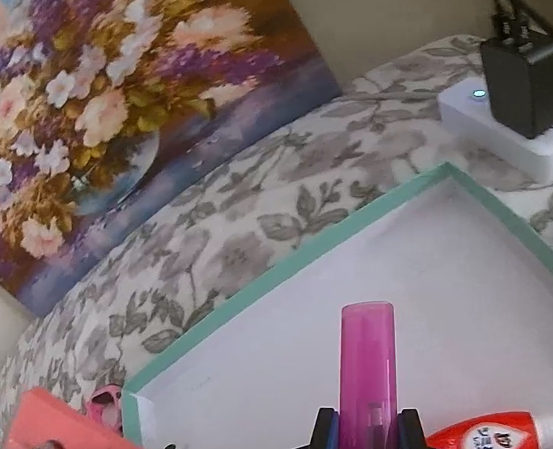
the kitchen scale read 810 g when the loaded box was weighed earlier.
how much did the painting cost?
i can't tell the painting's price from a photo.
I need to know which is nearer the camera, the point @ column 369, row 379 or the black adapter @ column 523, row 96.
The point @ column 369, row 379
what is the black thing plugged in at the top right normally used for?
powering or charging devices
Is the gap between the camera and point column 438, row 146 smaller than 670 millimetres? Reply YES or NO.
YES
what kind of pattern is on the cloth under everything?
grey flowers and leaves
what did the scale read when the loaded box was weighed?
it read 810 g.
